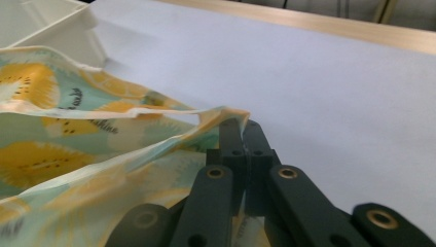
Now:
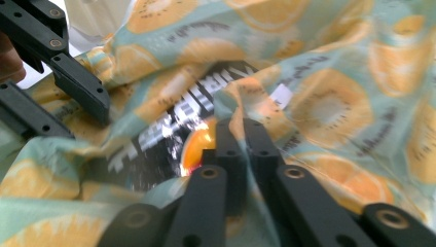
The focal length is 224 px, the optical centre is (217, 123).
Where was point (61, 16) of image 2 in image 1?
out of view
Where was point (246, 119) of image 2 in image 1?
moved
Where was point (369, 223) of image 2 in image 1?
on the gripper
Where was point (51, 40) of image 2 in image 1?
out of view
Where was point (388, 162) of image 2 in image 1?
out of view
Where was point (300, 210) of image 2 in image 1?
on the gripper
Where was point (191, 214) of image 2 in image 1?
on the gripper
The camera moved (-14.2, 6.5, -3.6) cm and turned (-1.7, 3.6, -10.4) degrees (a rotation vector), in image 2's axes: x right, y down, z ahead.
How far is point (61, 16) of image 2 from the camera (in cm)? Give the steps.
In image 1: out of view, so can't triangulate
Depth by eye ≈ 12.9 cm
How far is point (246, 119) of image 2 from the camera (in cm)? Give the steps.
In image 1: it moved, so can't triangulate
Depth by eye ≈ 9.8 cm
